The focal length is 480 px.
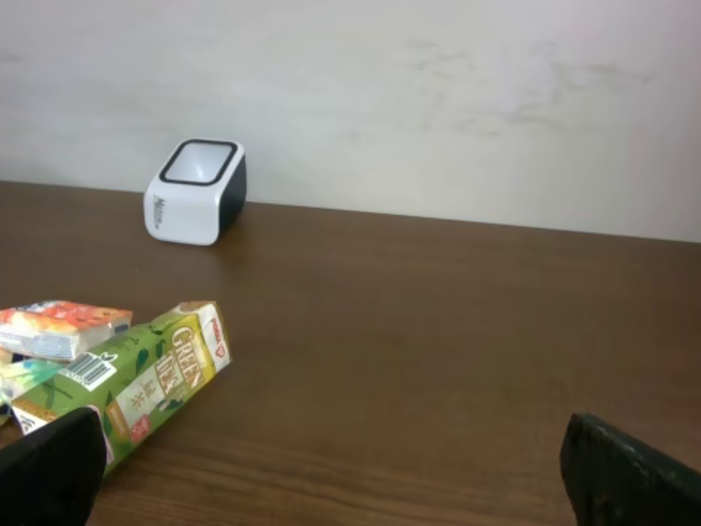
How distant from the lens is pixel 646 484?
0.07m

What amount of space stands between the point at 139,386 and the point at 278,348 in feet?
0.41

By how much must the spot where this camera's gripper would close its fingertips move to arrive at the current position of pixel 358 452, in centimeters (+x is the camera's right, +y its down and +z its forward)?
(0.9, 8.5, 20.5)

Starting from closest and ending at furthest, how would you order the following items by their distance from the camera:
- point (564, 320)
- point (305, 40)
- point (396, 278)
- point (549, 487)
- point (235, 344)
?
1. point (549, 487)
2. point (235, 344)
3. point (564, 320)
4. point (396, 278)
5. point (305, 40)

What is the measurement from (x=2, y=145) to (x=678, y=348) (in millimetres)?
867

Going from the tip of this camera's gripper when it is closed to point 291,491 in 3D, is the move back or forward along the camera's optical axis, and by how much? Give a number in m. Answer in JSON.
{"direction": "forward", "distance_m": 0.178}

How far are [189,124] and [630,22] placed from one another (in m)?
0.52

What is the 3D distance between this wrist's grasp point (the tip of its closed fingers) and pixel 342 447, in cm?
22.3

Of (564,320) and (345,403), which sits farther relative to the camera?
(564,320)

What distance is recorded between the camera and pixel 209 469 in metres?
0.28

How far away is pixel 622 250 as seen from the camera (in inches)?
22.62

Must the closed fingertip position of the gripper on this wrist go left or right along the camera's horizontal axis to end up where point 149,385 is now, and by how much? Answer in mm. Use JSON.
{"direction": "left", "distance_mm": 120}

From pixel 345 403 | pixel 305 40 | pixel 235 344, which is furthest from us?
pixel 305 40

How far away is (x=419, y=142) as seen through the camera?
59.1 cm

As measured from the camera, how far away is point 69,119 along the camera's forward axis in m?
0.64

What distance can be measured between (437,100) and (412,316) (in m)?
0.28

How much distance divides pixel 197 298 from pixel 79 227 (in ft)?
0.78

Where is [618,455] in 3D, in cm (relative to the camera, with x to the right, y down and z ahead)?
(4.4, 3.2, 7.9)

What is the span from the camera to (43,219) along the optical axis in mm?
577

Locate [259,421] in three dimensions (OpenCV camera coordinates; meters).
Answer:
(-0.062, 0.107, 0.317)

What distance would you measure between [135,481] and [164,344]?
0.08 metres

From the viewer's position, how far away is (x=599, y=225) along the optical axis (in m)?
0.61

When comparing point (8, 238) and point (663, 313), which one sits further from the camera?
point (8, 238)

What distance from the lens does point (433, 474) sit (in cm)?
28.8

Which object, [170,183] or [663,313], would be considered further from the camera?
[170,183]

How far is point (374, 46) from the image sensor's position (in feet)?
1.78

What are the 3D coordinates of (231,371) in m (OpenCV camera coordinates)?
(-0.091, 0.083, 0.357)
